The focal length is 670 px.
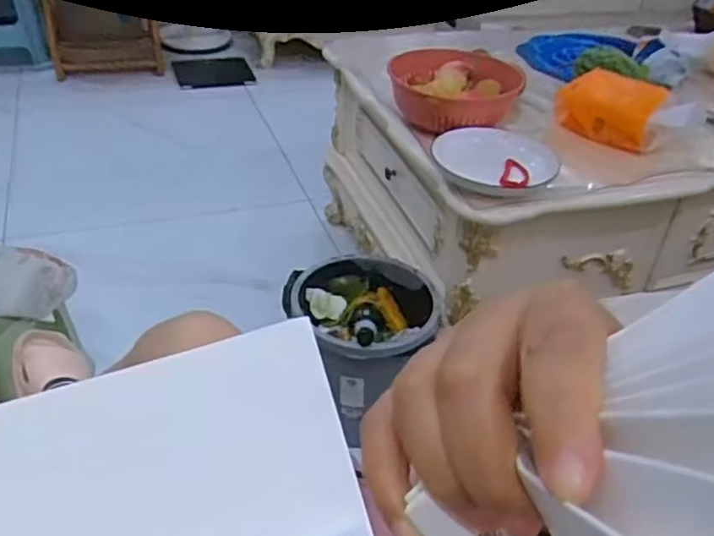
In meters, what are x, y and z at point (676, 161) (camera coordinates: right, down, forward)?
(0.600, -0.201, 1.249)

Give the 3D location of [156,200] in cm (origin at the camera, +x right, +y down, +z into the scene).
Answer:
(-67.1, -22.6, 227.2)

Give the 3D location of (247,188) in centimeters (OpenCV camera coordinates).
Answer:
(-36.3, -26.4, 225.3)

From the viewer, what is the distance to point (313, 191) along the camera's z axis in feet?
7.05

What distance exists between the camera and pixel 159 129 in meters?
2.61

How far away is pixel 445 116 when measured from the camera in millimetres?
1201

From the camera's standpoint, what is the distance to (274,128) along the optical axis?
2.53 m

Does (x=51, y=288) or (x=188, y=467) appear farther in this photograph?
(x=51, y=288)

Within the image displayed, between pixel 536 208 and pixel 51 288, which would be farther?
pixel 51 288

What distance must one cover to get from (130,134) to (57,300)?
151.7 cm

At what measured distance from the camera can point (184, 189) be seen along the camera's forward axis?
7.581 feet

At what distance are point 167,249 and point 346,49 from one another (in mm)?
814

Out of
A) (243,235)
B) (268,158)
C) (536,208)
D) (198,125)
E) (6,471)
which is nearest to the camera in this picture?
(6,471)

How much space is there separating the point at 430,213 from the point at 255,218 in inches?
36.48

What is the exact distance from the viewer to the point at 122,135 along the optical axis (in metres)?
2.56

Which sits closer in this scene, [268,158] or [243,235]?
[243,235]

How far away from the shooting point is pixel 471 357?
194 mm

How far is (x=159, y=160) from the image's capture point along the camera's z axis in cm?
245.4

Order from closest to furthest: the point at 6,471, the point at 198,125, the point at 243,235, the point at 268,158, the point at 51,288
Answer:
the point at 6,471 → the point at 51,288 → the point at 243,235 → the point at 268,158 → the point at 198,125

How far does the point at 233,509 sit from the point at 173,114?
2.44 metres

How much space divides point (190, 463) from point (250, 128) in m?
2.20

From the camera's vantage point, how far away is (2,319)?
1.13 m

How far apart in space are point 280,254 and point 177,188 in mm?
580
